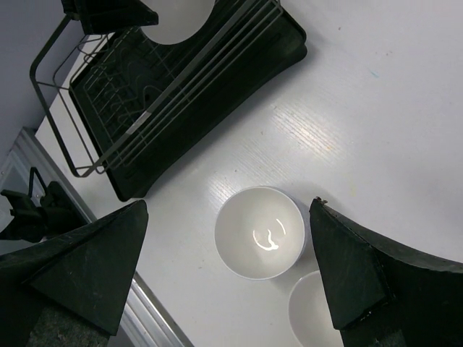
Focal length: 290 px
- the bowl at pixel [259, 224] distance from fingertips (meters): 0.30
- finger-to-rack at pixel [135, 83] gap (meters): 0.45
